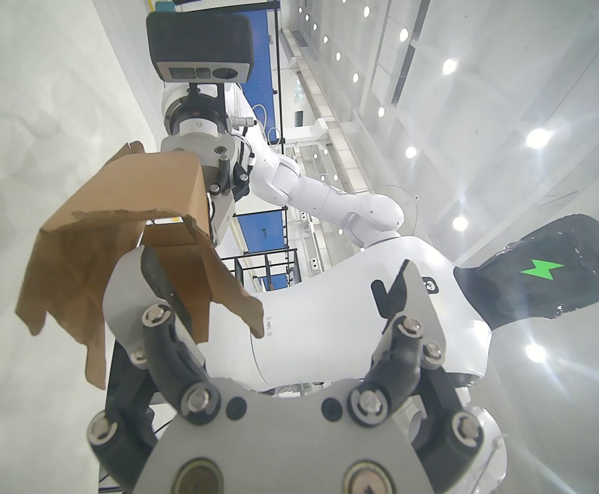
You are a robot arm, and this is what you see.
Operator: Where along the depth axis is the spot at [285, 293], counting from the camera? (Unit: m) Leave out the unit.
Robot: 0.509
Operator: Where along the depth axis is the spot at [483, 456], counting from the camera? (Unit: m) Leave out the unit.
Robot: 0.282
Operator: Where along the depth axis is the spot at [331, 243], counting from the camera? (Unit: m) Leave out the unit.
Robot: 5.931
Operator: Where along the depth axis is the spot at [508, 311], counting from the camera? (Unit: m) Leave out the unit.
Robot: 0.406
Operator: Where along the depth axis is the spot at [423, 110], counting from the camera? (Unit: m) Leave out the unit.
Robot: 4.265
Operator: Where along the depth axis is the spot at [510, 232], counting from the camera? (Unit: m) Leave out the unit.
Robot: 3.368
